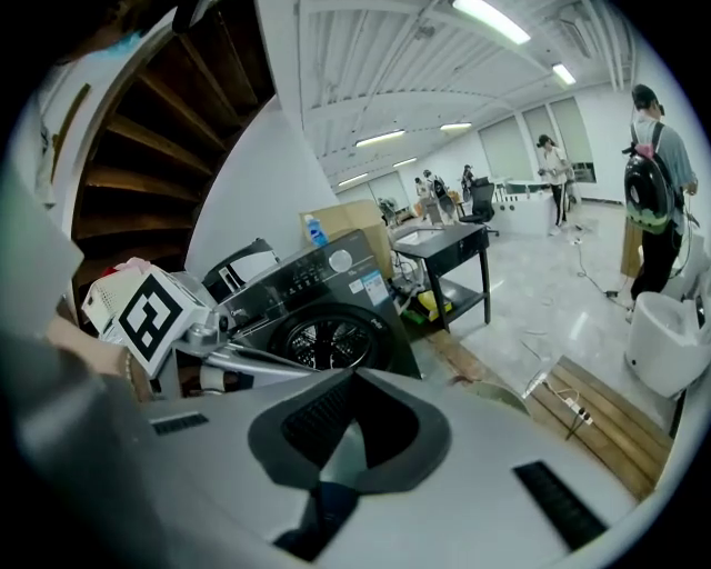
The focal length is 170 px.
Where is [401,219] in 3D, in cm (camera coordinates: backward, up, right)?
(-503.0, 214.2, 136.7)

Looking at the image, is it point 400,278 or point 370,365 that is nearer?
point 370,365

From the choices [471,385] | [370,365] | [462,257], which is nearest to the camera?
[471,385]

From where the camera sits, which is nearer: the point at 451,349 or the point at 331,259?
the point at 331,259

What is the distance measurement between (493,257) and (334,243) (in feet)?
8.274

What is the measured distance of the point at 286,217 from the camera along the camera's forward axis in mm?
1506

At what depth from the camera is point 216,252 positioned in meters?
1.330

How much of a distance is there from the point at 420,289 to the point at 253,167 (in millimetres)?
1896

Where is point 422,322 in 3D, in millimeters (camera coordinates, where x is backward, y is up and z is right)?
(-1209, -274, 485)

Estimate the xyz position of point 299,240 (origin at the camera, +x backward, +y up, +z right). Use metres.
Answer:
(-1.619, 0.470, -0.602)

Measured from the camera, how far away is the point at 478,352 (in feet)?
3.446

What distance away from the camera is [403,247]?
3.800ft

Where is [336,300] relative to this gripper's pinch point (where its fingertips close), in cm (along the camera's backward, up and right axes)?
(-40.5, 1.0, -6.2)

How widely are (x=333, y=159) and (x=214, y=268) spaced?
12.479 feet

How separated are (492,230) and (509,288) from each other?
1.679 meters

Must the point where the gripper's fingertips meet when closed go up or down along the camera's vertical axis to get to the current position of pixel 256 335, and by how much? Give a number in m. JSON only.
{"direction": "down", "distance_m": 0.110}

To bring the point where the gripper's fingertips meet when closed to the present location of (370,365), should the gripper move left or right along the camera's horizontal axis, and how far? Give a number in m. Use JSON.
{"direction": "right", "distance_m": 0.056}

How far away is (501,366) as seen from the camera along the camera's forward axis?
87.2 centimetres

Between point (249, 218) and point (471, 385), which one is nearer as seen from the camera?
point (471, 385)

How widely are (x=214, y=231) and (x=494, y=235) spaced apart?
4.113m

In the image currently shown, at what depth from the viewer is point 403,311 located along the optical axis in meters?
1.405

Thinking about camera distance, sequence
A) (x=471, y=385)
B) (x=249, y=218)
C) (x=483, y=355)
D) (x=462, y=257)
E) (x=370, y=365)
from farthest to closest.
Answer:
(x=249, y=218) → (x=483, y=355) → (x=462, y=257) → (x=370, y=365) → (x=471, y=385)

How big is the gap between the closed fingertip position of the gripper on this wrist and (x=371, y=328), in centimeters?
49.3

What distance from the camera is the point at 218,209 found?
1221mm

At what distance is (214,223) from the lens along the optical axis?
125.0cm

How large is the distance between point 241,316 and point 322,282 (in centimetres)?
29.6

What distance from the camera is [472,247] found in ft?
2.874
